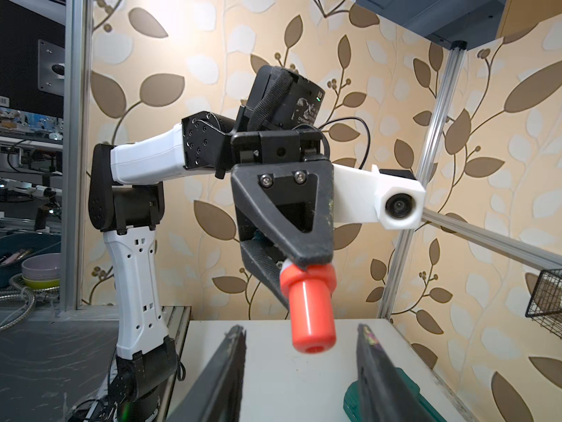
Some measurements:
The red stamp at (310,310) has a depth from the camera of 94 millimetres.
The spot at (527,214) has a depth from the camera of 511 millimetres.
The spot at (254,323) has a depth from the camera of 770 millimetres.
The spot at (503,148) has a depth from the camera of 578 millimetres.
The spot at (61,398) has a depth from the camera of 499 millimetres.
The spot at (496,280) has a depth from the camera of 560 millimetres.
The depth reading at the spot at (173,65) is 635 millimetres.
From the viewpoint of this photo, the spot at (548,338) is 451 millimetres away.
